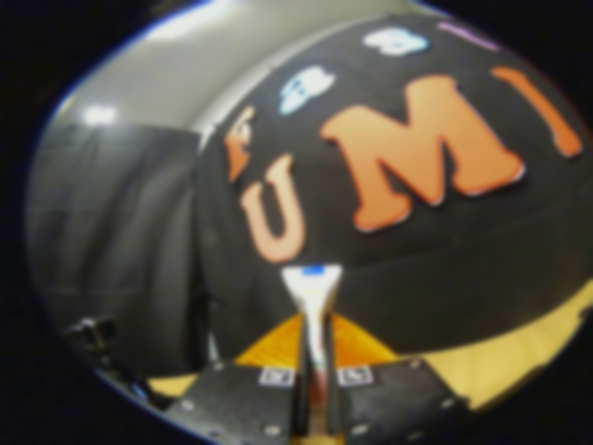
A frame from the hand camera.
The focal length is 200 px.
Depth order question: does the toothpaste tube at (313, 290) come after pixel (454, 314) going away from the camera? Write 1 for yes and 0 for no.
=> 0
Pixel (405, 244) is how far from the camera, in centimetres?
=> 30.7 centimetres.
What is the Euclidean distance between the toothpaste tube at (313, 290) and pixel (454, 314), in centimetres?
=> 31.2 centimetres.
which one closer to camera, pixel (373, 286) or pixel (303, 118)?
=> Pixel (373, 286).
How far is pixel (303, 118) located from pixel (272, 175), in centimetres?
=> 20.0 centimetres.
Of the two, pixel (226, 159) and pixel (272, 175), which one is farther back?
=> Pixel (226, 159).
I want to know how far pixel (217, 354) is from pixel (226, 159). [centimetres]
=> 97.0 centimetres.
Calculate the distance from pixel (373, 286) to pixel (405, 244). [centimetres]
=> 11.3 centimetres.
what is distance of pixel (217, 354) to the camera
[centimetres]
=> 61.9 centimetres.
